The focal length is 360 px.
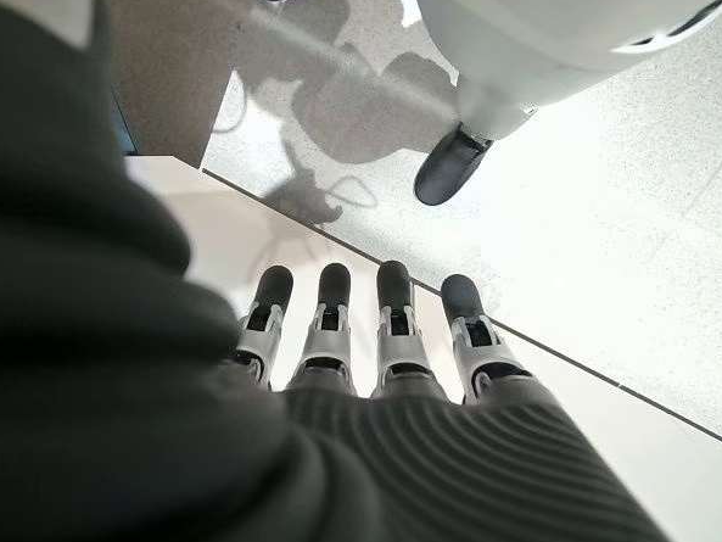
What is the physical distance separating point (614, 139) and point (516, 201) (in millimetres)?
148

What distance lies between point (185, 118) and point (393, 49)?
34.7 centimetres

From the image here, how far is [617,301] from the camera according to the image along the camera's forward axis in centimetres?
60.1

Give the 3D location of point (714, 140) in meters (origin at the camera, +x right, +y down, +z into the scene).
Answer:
(0.487, -0.180, 0.534)

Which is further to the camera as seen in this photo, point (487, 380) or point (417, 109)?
point (417, 109)

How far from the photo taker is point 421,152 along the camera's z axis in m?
0.572

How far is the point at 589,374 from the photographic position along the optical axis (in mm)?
602

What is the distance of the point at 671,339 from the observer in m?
0.605

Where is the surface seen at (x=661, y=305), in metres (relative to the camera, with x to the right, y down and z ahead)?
(0.464, 0.053, 0.595)

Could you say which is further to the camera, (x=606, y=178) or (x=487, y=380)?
(x=606, y=178)

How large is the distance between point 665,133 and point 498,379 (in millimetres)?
633

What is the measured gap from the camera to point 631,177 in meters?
0.559

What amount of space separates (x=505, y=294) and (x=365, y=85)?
1.292ft

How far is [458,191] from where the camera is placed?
1.933 ft

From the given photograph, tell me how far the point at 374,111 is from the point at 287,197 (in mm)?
190

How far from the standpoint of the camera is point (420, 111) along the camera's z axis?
54.6cm

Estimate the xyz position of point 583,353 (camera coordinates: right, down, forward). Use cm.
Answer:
(36.5, 13.7, 62.4)

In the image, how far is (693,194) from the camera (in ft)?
1.822

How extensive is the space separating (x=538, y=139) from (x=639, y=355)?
0.382 meters

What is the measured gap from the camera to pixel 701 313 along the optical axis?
23.24 inches

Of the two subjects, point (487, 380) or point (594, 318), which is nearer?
point (487, 380)
